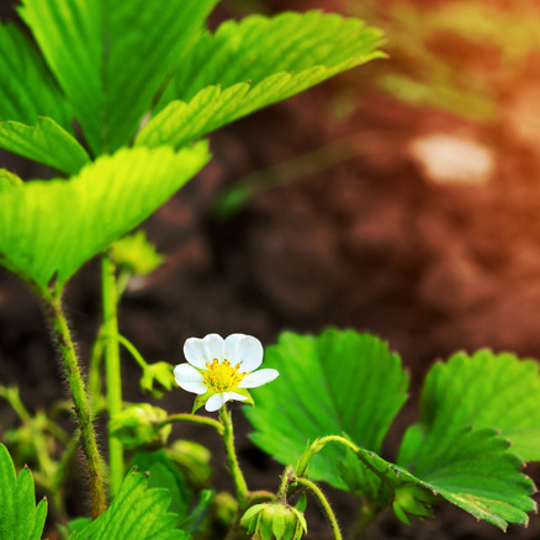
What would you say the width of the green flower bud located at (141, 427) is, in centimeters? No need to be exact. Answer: Around 1 centimeter.
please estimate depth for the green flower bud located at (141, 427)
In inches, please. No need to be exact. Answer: Around 10 inches.
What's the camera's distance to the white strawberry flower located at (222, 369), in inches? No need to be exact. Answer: Around 10 inches.
